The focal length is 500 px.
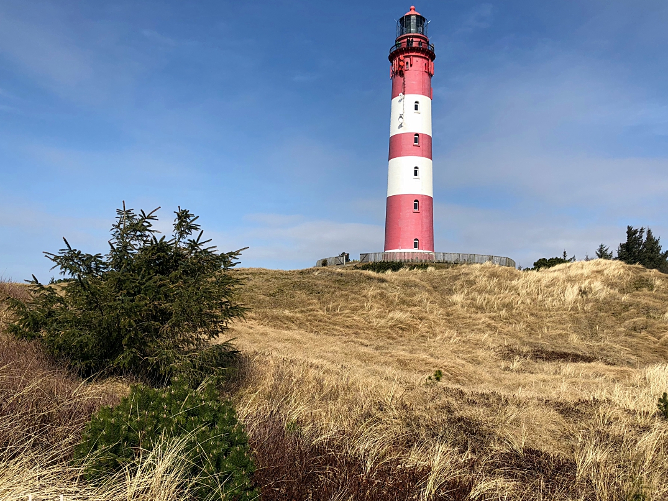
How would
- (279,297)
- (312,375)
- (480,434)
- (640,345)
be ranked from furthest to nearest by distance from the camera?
(279,297) > (640,345) > (312,375) > (480,434)

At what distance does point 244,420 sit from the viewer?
5690 mm

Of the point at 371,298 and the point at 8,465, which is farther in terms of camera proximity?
the point at 371,298

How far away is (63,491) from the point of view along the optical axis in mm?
3532

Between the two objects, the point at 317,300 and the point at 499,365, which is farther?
the point at 317,300

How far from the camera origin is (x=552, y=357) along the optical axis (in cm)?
1623

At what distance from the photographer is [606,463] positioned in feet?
18.6

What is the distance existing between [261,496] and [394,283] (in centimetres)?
2041

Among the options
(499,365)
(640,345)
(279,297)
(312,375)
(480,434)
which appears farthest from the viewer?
(279,297)

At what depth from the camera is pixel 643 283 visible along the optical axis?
81.6 ft

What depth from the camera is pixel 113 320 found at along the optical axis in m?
7.05

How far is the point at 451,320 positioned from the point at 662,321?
8689 mm

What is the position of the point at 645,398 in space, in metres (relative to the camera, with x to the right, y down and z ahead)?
(5.76, 2.74, 9.14)

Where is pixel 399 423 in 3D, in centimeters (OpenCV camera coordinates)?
(88, 230, 659)

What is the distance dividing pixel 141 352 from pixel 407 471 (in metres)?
4.71

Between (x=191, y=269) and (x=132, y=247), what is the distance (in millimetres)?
957

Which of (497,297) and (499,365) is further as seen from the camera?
(497,297)

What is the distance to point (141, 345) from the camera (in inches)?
294

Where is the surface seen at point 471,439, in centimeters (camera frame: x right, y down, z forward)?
(175, 240, 630)

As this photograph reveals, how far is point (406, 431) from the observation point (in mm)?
6296

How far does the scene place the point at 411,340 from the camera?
17.3 meters

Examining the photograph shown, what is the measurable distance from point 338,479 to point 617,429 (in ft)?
15.7

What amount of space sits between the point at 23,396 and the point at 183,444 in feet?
6.56
